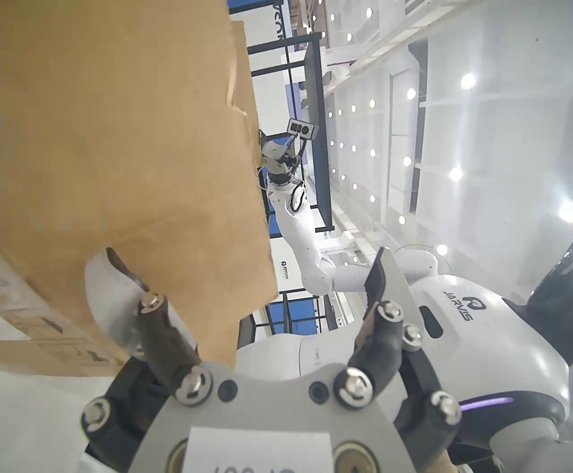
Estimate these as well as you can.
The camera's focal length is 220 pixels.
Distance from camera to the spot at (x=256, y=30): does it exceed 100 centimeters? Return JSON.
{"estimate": true}
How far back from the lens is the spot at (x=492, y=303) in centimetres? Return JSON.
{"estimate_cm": 34}
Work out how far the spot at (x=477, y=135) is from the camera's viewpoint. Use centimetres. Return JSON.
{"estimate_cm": 352}
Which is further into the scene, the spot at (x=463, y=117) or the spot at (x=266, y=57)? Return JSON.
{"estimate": "spot at (x=463, y=117)"}
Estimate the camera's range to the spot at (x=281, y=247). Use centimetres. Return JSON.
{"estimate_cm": 348}
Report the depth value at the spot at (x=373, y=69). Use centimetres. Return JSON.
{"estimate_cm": 471}
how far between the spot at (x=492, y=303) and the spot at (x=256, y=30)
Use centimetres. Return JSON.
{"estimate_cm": 311}
